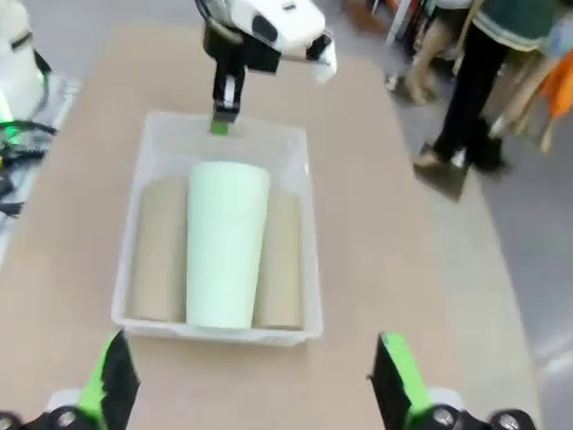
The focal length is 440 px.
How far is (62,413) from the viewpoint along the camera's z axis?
3.38 inches

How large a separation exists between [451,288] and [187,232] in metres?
1.479

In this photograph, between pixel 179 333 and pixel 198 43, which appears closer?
pixel 179 333

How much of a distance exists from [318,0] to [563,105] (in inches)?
71.56

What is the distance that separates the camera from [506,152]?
7.875 feet

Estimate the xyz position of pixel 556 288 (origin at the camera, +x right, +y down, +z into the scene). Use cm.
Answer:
(131.3, 35.1, 185.3)

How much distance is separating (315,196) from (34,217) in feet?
1.299

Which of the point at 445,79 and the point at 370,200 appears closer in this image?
the point at 370,200

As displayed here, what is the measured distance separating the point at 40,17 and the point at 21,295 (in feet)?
7.832

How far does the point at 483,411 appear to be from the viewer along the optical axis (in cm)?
138.9

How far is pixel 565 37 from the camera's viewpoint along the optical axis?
161.5 cm

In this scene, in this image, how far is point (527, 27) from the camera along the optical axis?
1.441 meters

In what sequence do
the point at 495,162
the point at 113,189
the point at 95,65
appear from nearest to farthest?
the point at 113,189 → the point at 95,65 → the point at 495,162

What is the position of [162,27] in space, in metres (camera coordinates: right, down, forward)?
(-0.255, -0.396, 0.849)

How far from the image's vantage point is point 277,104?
0.765 metres

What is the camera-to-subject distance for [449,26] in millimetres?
1954

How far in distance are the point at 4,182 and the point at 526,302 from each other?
1.949 metres

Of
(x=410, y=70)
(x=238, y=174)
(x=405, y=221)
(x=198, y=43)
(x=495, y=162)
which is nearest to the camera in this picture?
(x=238, y=174)

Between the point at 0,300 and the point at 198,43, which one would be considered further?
the point at 198,43

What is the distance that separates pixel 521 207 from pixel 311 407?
2.085m

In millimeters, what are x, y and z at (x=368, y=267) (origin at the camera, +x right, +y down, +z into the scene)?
(113, 71, 597)

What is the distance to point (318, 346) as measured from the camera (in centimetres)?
50.8

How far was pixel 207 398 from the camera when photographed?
1.436 feet
